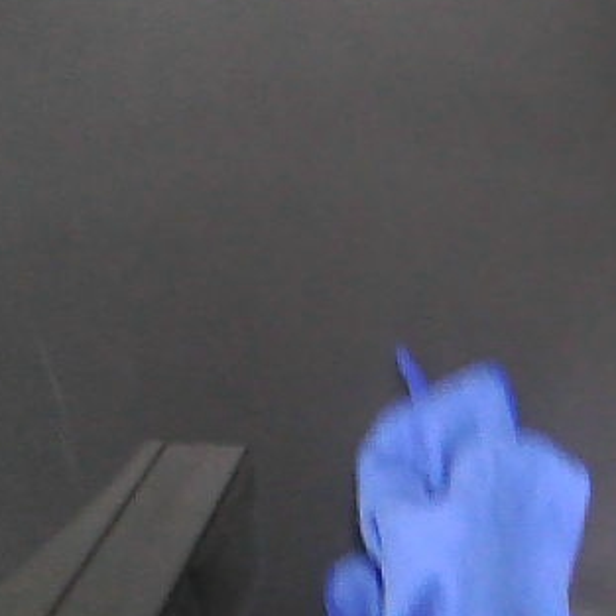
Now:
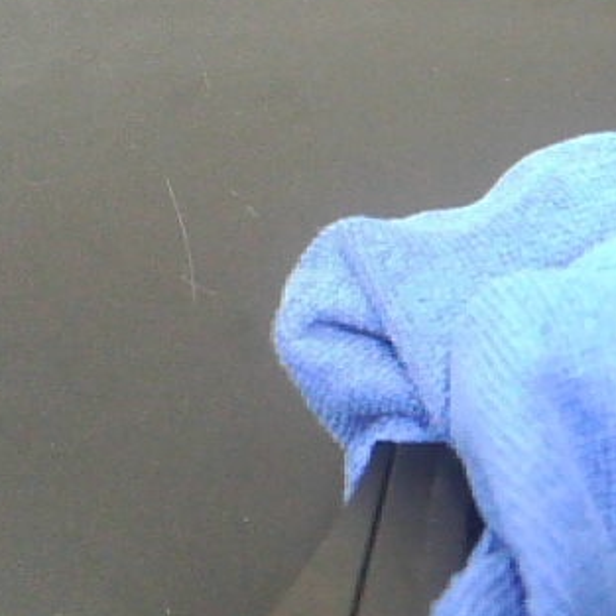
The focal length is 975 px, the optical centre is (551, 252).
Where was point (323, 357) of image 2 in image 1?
moved
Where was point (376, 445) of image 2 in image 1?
on the gripper
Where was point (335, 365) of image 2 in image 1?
moved
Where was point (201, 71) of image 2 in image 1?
[81, 230]
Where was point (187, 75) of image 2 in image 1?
[66, 235]
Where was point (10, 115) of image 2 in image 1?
out of view
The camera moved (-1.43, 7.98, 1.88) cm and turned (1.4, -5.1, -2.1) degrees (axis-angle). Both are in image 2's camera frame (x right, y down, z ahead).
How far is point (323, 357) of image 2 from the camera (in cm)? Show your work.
In image 1: it moved, so can't triangulate
Depth by eye ≈ 12.2 cm
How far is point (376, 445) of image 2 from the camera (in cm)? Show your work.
In image 1: it moves with the camera, so can't triangulate
Depth by eye ≈ 11.3 cm
